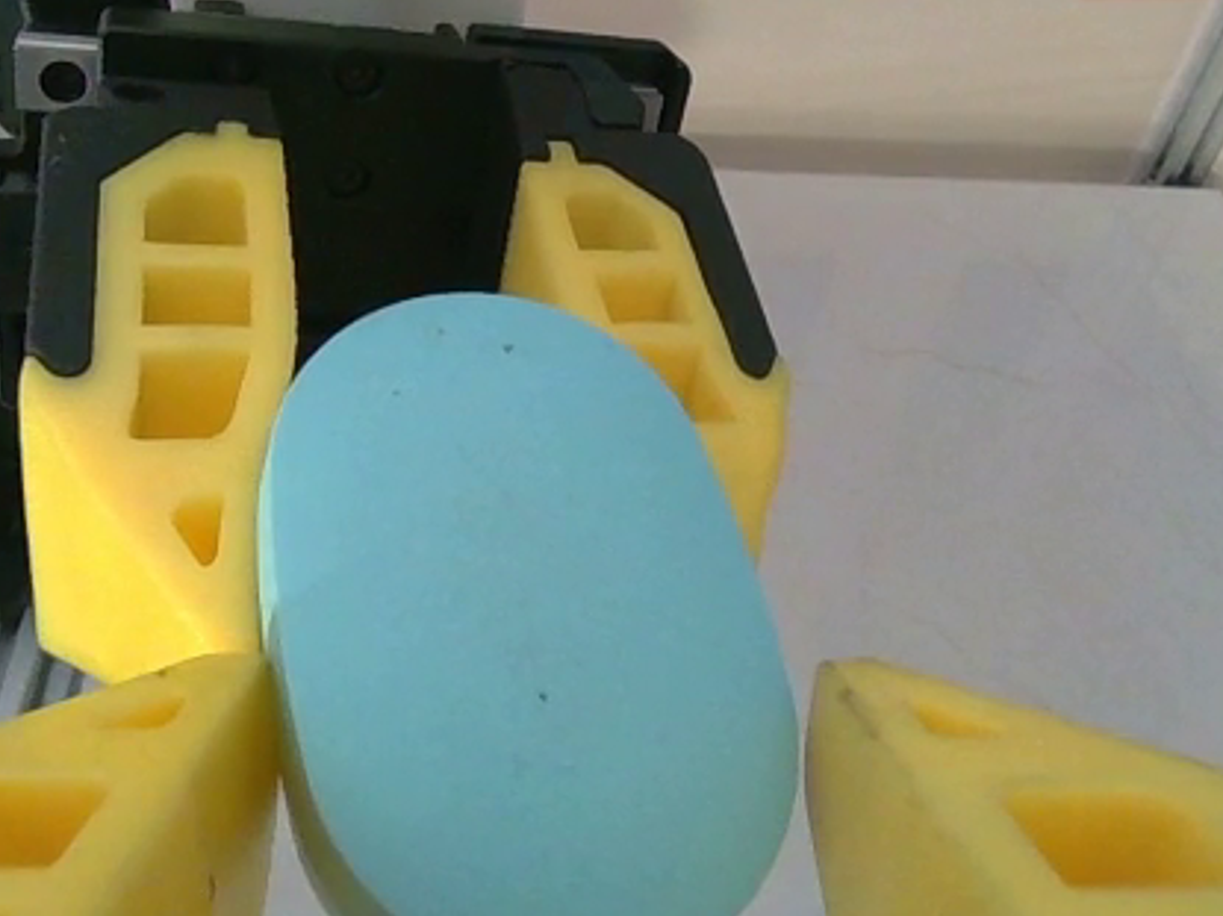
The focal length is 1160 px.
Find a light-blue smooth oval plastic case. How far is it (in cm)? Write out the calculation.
Pixel: (526, 652)
Edge pixels: (281, 683), (768, 613)
Size in pixels = sqrt((768 - 281)**2 + (683 - 613)**2) = 492 px
True size ~ 3.8 cm
Distance from the camera = focal length * true size / size in pixels = 1160 * 3.8 / 492 = 9.0 cm
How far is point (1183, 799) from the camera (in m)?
0.068
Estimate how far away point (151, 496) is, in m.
0.100
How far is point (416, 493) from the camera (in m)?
0.094
